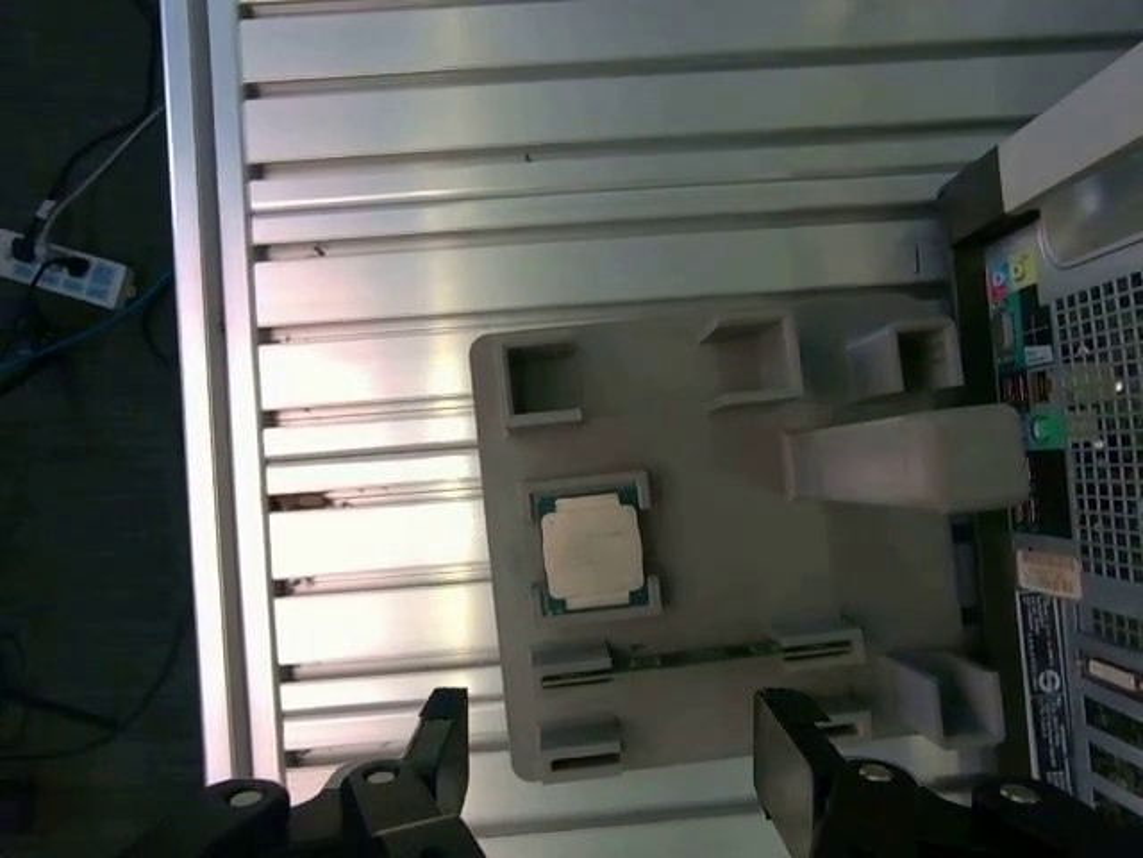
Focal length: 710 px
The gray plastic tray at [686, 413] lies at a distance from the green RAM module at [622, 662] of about 0.117 m.
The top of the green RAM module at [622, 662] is 0.022 m above the table.
